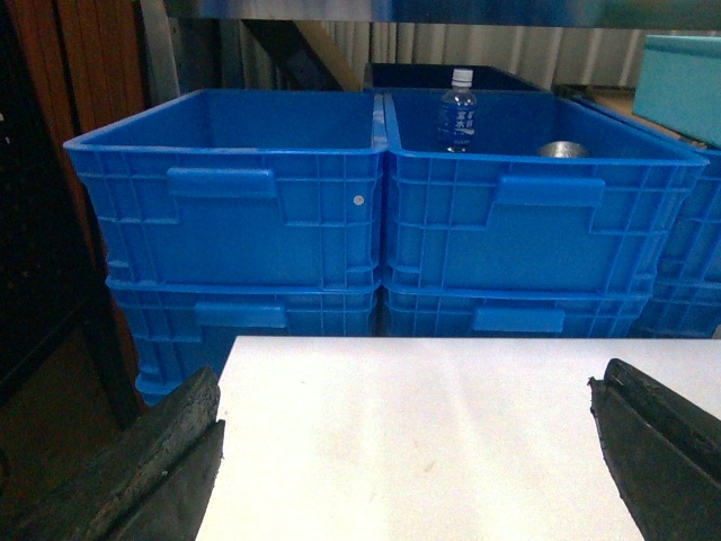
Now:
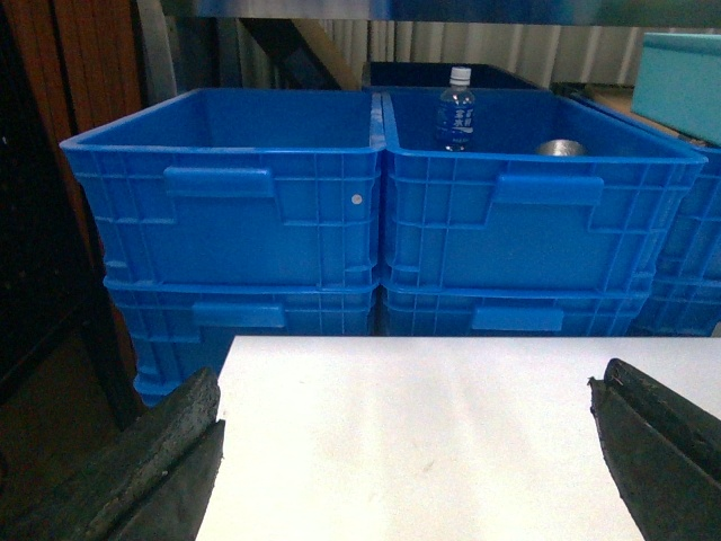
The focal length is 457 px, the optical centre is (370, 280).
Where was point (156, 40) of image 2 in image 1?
[159, 40]
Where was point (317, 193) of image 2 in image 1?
[319, 193]
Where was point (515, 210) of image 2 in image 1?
[516, 211]
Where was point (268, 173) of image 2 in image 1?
[271, 173]
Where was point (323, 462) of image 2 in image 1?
[325, 462]
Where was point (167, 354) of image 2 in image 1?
[169, 354]
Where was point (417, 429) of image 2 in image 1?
[418, 430]
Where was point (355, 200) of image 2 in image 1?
[357, 200]
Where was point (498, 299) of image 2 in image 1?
[499, 300]
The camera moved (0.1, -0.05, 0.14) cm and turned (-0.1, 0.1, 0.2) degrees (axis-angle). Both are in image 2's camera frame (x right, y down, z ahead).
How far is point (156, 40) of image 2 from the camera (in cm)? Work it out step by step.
In image 1: (159, 40)
Lens distortion: small
With the camera's turn undone = (159, 40) rotated by (0.1, -0.1, -0.2) degrees = (157, 40)
Shift in x = 157 - 156 = 1 px, too small to triangulate
Depth by eye ≈ 68.4 cm
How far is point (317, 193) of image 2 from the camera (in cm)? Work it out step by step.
In image 1: (319, 193)
Lens distortion: small
With the camera's turn undone = (319, 193) rotated by (0.1, -0.1, -0.2) degrees = (318, 192)
Shift in x = 318 - 317 = 1 px, too small to triangulate
Depth by eye ≈ 44.9 cm
